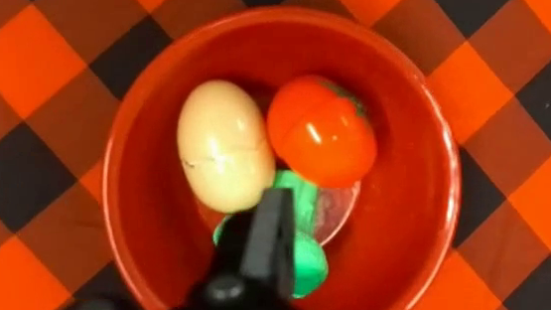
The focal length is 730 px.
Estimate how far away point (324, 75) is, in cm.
37.1
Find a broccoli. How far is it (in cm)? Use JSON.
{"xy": [311, 265], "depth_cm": 34.4}
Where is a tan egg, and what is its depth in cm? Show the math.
Pixel: (224, 148)
Edge pixels: (179, 158), (265, 134)
Size in pixels = sqrt((265 - 179)^2 + (158 - 134)^2) = 89 px
Actual size: about 4.2 cm
Distance = focal length * actual size / size in pixels = 730 * 4.2 / 89 = 34.4 cm
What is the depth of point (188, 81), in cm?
35.1
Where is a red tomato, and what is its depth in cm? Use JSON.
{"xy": [323, 130], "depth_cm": 33.5}
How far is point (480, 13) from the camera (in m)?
0.40
